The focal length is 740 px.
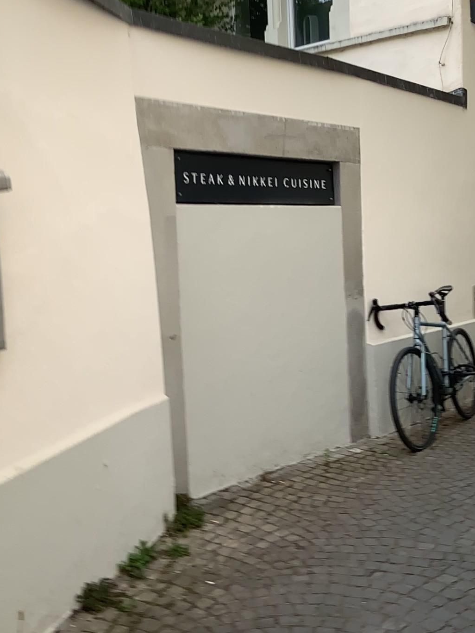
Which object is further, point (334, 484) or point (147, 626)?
point (334, 484)

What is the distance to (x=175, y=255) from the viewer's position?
388 centimetres

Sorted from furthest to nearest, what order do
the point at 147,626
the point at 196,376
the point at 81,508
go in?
the point at 196,376 → the point at 81,508 → the point at 147,626

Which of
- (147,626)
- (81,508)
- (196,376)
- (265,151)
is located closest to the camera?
(147,626)

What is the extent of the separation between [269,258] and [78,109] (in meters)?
1.67

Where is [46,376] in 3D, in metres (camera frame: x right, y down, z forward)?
(-0.71, 0.22, 2.80)

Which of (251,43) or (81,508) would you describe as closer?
(81,508)

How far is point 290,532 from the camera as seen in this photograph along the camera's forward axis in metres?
3.57

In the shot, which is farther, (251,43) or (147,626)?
(251,43)

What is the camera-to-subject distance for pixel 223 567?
3208 millimetres

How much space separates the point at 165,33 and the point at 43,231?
4.96ft

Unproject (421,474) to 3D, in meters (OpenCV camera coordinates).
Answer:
(1.08, 0.92, 4.40)

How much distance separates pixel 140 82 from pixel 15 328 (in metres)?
1.58

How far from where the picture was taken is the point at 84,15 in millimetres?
3199

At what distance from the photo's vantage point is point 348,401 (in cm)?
500

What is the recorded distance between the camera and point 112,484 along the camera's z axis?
10.5 feet

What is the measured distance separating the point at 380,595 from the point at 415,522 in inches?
31.2

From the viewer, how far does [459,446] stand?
16.2 ft

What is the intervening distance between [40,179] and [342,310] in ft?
8.56

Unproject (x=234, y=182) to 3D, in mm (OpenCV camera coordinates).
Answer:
(-18, -788, 4326)

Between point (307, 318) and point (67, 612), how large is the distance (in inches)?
95.1

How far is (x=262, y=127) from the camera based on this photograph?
4297 millimetres

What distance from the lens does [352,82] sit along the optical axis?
15.9 ft
